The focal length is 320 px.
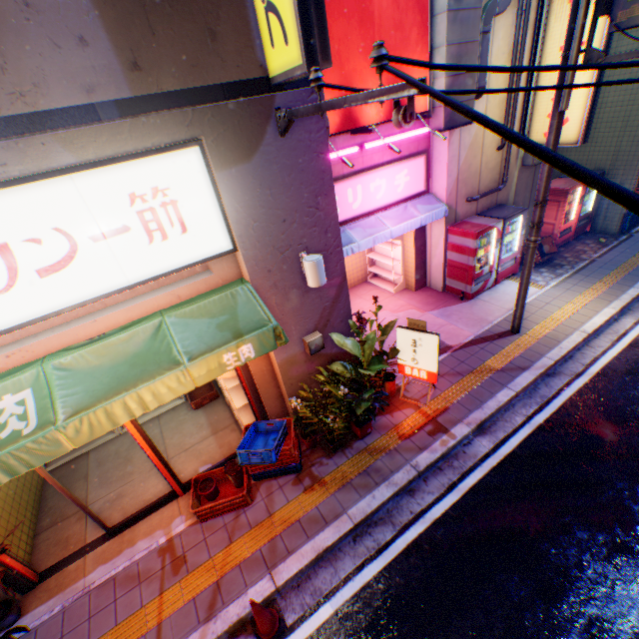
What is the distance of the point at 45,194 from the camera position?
3.14 m

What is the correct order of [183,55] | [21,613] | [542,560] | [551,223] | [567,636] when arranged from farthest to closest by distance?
[551,223] → [21,613] → [542,560] → [567,636] → [183,55]

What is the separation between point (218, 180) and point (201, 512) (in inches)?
201

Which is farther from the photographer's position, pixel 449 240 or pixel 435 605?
pixel 449 240

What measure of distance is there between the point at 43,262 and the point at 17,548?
16.9 feet

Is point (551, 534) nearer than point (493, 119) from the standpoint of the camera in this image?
Yes

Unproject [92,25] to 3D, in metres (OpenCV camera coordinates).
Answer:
(-1.98, -2.57, 2.79)

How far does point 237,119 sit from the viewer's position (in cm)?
365

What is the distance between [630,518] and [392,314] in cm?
625

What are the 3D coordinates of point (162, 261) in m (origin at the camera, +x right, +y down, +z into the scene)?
(-1.93, -0.72, 3.92)

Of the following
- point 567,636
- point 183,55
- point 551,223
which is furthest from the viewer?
point 551,223

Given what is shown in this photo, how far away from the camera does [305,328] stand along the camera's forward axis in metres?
5.38

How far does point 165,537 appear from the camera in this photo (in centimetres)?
530

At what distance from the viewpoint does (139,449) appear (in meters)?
6.93

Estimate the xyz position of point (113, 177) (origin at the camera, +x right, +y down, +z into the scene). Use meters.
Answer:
(-2.17, -1.50, 3.36)

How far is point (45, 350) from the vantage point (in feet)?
12.4

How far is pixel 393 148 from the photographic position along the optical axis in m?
6.15

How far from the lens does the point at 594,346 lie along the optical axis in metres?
7.39

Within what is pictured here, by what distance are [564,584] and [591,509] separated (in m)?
1.24

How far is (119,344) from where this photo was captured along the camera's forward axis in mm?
3906

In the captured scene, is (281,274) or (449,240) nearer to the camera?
(281,274)

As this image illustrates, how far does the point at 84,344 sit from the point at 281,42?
405cm

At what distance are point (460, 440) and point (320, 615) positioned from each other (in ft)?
11.6
